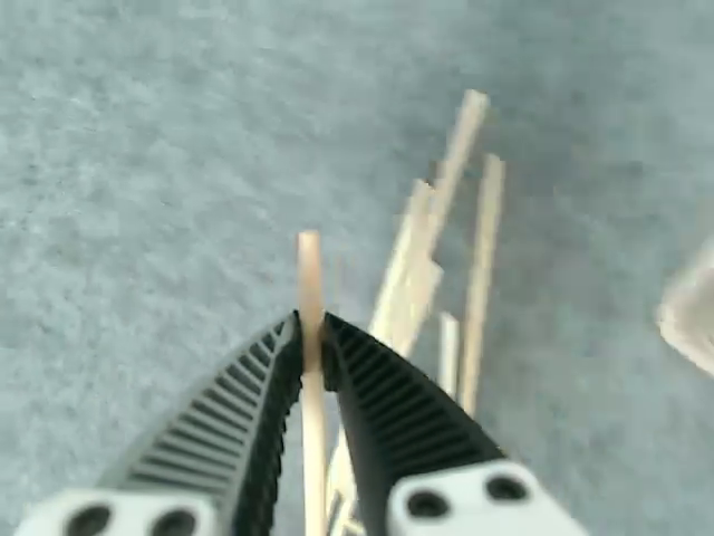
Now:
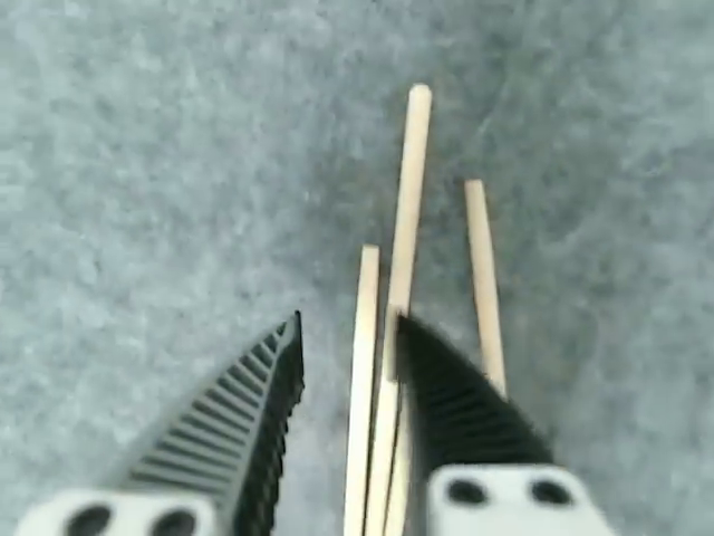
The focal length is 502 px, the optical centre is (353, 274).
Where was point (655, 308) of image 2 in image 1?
[607, 262]
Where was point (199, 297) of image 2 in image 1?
[321, 192]
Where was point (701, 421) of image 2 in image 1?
[621, 345]
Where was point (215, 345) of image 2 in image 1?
[323, 227]
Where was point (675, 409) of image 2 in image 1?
[606, 333]
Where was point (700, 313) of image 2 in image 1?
[633, 271]
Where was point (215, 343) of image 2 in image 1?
[323, 226]
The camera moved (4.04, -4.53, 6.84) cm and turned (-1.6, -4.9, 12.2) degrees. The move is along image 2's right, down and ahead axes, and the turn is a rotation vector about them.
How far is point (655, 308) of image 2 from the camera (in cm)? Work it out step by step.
In image 1: (607, 262)
Lens distortion: small
Corrected for the turn = (607, 262) rotated by (1.6, 4.9, -12.2) degrees = (654, 186)
Shift in y = 186 - 308 = -122 px
Pixels from centre = 186 - 274 = -88 px
Depth = (focal length * move down - pixels from centre * move ahead) / shift = (502 * (-4.53) - (-88) * 6.84) / (-122) = (-2274.06 - (-601.92)) / (-122) = -1672.14 / (-122) = 13.7 cm
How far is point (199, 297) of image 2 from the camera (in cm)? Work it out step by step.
In image 1: (321, 192)
Lens distortion: small
Corrected for the turn = (321, 192) rotated by (1.6, 4.9, -12.2) degrees = (345, 182)
Shift in x = 345 - 199 = 146 px
Pixels from centre = 345 - 353 = -8 px
Depth = (focal length * move right - pixels from centre * move ahead) / shift = (502 * 4.04 - (-8) * 6.84) / 146 = (2028.08 - (-54.72)) / 146 = 2082.8 / 146 = 14.3 cm
